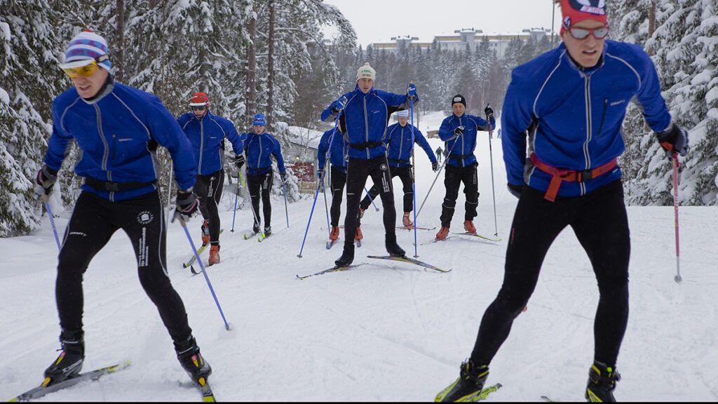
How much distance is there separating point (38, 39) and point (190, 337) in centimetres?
825

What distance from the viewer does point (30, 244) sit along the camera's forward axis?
7.63 meters

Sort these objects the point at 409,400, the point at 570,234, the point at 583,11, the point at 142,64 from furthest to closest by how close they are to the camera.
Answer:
the point at 142,64, the point at 570,234, the point at 409,400, the point at 583,11

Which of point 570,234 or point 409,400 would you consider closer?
point 409,400

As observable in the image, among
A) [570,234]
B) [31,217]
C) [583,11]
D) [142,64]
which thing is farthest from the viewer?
[142,64]

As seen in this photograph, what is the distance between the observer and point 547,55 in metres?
2.28

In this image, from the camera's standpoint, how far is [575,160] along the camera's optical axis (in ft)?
7.61

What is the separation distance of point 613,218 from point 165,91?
11579mm

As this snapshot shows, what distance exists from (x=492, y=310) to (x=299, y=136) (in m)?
27.2

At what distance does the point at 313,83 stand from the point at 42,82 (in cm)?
2544

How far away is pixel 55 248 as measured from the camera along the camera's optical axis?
25.5 feet

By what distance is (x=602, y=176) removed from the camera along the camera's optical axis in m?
2.38

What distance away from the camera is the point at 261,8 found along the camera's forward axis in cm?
1745

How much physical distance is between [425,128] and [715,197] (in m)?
55.0

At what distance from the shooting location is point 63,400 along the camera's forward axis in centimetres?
260

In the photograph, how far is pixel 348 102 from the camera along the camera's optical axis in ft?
18.4

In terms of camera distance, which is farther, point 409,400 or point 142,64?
point 142,64

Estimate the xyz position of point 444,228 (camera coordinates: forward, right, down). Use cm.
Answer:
(775, 142, 44)

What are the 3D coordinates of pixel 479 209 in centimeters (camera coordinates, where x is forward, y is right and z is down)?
(1166, 300, 18)

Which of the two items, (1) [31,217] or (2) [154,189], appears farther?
(1) [31,217]

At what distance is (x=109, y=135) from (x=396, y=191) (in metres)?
19.7

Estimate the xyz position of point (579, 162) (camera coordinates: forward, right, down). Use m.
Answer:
(2.32, 1.09, -0.20)

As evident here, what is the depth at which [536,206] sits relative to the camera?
2393 millimetres
